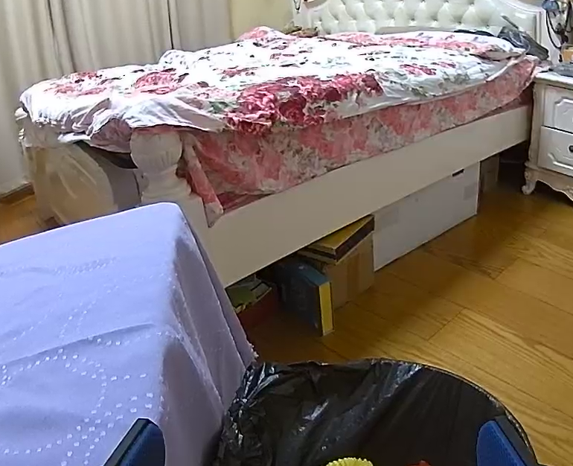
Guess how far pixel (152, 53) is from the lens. About 3074 mm.
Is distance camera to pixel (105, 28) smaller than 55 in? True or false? False.
